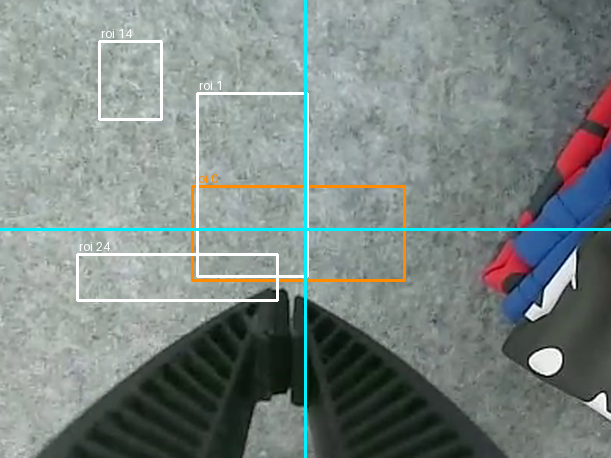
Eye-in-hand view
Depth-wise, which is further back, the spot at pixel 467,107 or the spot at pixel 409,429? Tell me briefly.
The spot at pixel 467,107 is deeper.
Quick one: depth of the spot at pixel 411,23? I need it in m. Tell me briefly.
Approximately 0.244 m.
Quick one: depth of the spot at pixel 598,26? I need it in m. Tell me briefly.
It's 0.243 m away.
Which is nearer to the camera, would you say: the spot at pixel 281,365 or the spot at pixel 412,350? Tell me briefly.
The spot at pixel 281,365, I think.
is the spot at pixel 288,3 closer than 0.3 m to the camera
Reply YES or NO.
YES
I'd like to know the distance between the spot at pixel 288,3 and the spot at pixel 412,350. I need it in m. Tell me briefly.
Best guess: 0.140 m.
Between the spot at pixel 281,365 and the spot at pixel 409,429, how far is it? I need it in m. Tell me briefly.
Around 0.035 m.
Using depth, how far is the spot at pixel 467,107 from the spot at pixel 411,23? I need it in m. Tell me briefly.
About 0.037 m, straight-line.
